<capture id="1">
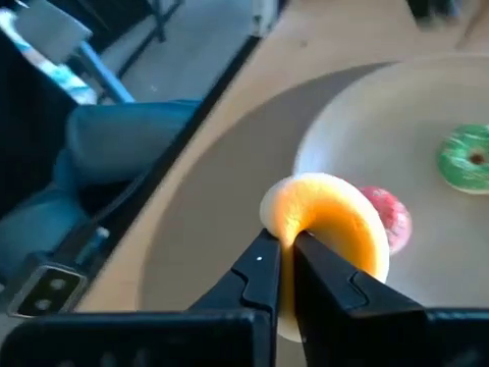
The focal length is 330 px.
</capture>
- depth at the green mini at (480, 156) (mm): 213
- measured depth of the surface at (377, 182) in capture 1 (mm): 245
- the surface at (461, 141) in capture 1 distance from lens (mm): 220
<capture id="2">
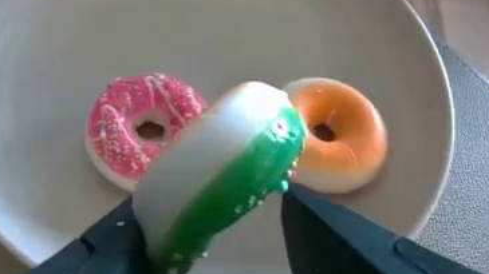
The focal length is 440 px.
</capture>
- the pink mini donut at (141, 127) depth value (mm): 171
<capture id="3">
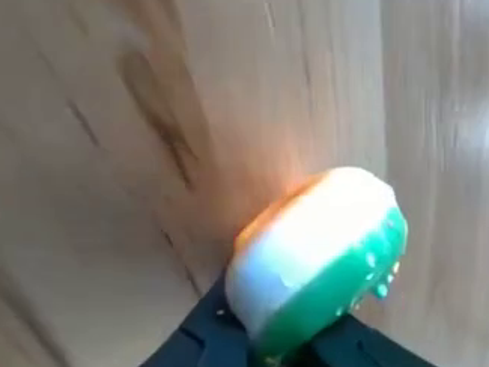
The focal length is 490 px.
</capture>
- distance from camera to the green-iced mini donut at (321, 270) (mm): 78
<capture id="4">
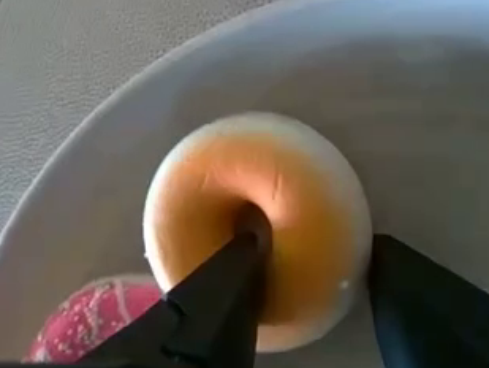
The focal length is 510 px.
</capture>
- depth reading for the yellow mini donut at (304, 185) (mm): 93
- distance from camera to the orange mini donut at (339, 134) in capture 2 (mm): 187
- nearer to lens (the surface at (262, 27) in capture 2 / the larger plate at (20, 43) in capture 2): larger plate at (20, 43) in capture 2
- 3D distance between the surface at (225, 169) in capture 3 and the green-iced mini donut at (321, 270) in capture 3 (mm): 46
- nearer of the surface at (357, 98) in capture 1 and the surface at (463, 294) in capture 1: surface at (463, 294) in capture 1
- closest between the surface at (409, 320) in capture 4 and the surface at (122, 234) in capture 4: surface at (409, 320) in capture 4
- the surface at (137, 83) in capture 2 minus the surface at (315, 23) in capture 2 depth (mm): -54
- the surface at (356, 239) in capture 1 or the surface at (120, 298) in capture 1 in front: surface at (356, 239) in capture 1
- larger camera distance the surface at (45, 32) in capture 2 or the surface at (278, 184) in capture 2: surface at (45, 32) in capture 2
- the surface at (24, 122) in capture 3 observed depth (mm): 90
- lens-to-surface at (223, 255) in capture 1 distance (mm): 268
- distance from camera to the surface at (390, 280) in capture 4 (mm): 89
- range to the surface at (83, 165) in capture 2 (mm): 169
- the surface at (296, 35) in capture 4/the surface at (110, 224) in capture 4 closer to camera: surface at (296, 35) in capture 4
